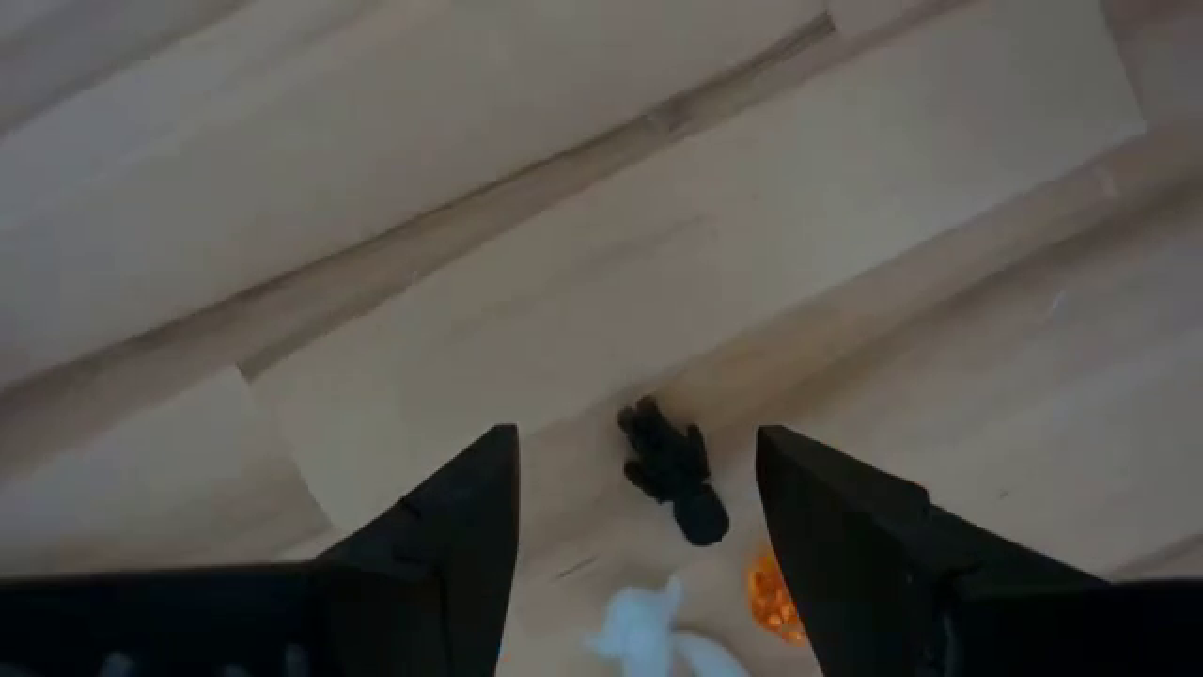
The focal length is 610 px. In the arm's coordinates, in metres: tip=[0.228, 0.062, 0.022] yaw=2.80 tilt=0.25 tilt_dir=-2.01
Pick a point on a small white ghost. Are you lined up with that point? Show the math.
Small white ghost: at (636, 640)
Spot straight below the gripper: (647, 414)
Error right in the picture ≈ -0.001 m
Error up in the picture ≈ -0.059 m
Picture right, in the arm's axes = (cos(yaw), sin(yaw)) = (cos(2.80), sin(2.80)) = (-0.942, 0.335)
Picture up, in the arm's axes = (-sin(yaw), cos(yaw)) = (-0.335, -0.942)
Move = error right · picture right + error up · picture up = -0.001 · (-0.942, 0.335) + (-0.059) · (-0.335, -0.942) = (0.021, 0.055) m
New position = tip + move = (0.228, 0.062) + (0.021, 0.055) = (0.249, 0.117) m
Length of the move = √(0.021² + 0.055²) = 0.059 m
Lined up (within 0.02 m)? 0.059 ≥ 0.02, so no
